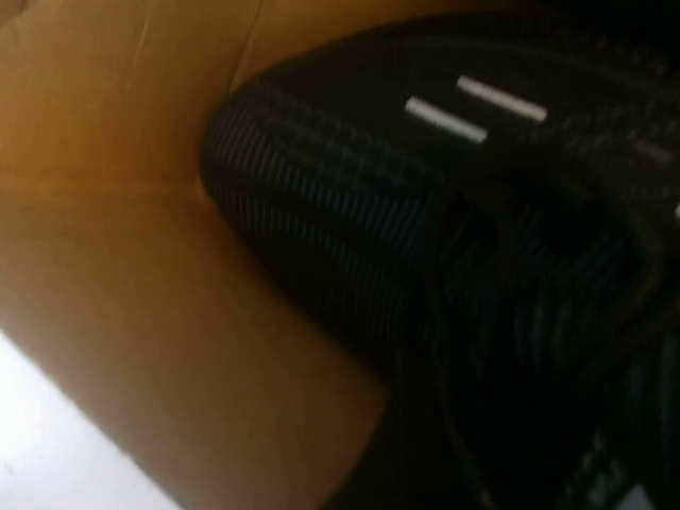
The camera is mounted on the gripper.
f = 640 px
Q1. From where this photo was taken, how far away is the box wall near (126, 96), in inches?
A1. 8.2 in.

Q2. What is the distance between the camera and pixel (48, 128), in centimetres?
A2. 19.1 cm.

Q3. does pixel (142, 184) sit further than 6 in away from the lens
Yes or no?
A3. Yes.

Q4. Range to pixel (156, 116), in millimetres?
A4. 224 mm.

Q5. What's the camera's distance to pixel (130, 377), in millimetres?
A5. 146 mm.

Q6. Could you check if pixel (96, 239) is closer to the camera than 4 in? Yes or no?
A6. No.

